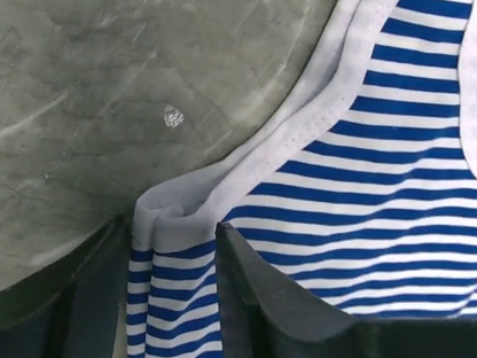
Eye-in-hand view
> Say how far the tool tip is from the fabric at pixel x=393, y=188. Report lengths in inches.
3.7
